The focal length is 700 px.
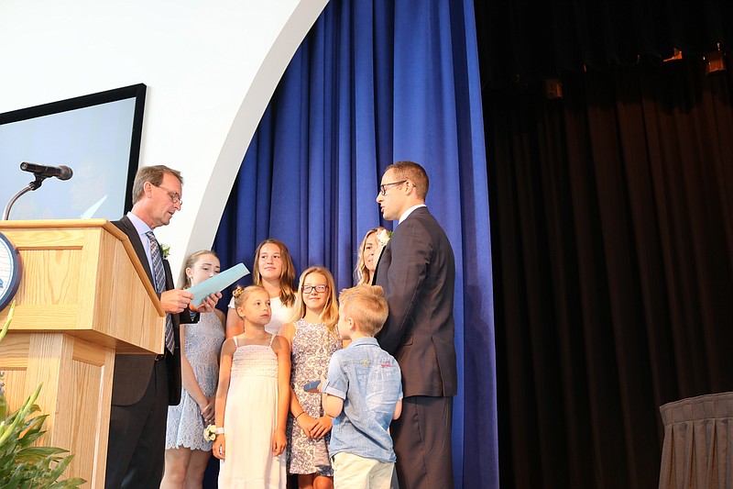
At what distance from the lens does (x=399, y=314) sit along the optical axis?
9.35ft

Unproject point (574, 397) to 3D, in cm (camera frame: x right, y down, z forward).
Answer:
(118, 86, 396)

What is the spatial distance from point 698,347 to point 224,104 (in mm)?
2978

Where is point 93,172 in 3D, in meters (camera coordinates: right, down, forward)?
(-1.66, -0.44, 4.26)

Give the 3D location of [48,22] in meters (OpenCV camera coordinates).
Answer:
(-2.18, -1.52, 4.80)

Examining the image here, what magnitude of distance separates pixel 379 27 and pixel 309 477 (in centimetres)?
271

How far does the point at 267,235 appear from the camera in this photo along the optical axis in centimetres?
445

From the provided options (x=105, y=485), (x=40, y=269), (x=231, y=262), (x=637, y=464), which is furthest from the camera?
(x=231, y=262)

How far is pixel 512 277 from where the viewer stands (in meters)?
4.22

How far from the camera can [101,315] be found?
1.55 m

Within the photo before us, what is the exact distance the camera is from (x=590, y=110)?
4.30 metres

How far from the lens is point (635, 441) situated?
3795 mm

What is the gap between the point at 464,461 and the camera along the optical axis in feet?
11.9

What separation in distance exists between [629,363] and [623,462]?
539 millimetres

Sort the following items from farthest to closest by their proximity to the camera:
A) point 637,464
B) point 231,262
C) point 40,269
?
point 231,262 → point 637,464 → point 40,269

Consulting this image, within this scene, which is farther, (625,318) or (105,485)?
(625,318)

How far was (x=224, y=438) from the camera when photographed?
3436 mm

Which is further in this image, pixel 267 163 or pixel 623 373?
pixel 267 163

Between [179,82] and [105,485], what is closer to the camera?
[105,485]

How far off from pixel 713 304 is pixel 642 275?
39 centimetres

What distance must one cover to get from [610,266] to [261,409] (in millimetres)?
2114

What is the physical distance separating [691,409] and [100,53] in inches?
160

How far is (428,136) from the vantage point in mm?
3982
